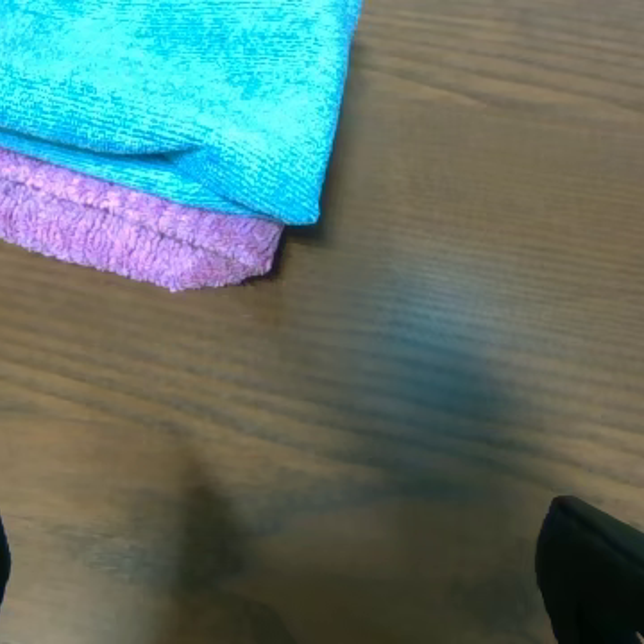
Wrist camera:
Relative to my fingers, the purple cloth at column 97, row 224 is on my left.
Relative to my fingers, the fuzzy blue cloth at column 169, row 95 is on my left.
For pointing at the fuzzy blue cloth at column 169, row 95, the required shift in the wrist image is up.
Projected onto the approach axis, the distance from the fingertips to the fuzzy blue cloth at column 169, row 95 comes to 12.5 centimetres.
